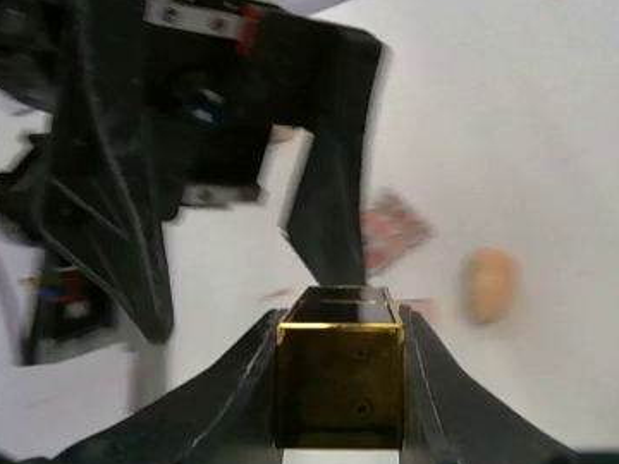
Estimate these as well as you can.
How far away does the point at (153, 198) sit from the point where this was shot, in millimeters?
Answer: 252 mm
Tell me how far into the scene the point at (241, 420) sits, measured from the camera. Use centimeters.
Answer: 9.0 cm
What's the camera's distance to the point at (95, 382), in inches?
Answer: 23.6 in
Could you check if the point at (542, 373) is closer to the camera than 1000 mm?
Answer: yep
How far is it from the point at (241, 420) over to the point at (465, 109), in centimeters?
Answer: 62.4 cm
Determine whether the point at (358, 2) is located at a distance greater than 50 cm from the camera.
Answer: yep
